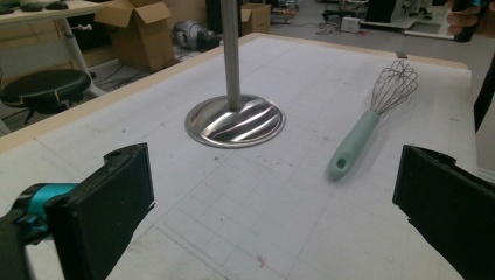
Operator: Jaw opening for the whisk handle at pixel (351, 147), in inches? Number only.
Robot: 0.8
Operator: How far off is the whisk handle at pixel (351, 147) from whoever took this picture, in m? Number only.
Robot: 0.282
